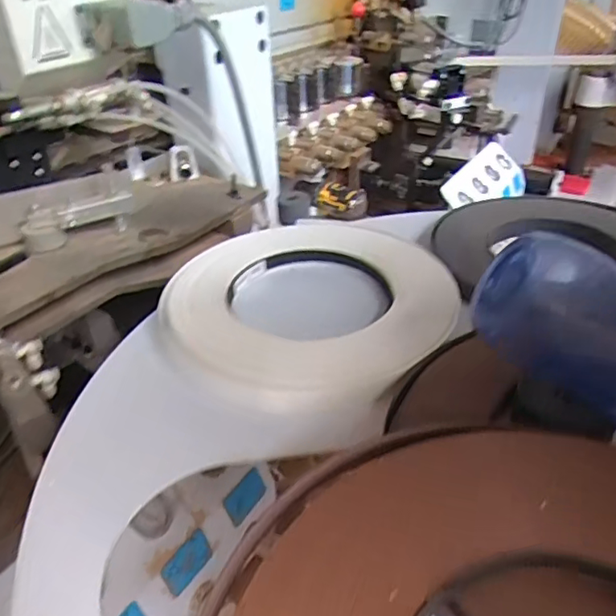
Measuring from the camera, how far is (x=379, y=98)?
3.741ft

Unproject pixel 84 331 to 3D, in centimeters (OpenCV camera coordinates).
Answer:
(-39.8, 4.2, 100.4)

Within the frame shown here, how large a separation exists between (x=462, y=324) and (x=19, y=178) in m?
0.568

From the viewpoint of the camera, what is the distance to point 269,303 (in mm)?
581

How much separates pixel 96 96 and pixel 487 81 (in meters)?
1.121

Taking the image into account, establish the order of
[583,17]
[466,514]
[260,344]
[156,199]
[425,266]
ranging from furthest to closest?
[583,17] > [156,199] > [425,266] > [260,344] > [466,514]

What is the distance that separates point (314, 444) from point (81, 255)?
41.4 centimetres

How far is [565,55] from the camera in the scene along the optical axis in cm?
141.0

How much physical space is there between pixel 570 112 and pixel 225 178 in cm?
138.6

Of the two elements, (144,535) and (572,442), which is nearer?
(572,442)

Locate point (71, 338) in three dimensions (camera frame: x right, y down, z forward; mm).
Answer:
(-428, 54, 1016)

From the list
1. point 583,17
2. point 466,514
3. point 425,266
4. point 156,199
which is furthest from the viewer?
point 583,17

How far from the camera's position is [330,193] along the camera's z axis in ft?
3.148

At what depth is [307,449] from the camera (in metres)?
0.403

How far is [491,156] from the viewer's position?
1.334 m

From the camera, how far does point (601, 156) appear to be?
181.6 centimetres

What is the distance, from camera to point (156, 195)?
2.469 ft

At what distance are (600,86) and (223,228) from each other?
119.6 cm

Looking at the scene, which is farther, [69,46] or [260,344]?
[69,46]

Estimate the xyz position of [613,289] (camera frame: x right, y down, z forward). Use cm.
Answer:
(18.4, -1.1, 34.0)

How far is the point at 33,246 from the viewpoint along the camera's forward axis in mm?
671

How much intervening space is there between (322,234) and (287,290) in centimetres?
7.3

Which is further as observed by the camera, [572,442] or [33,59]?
[33,59]
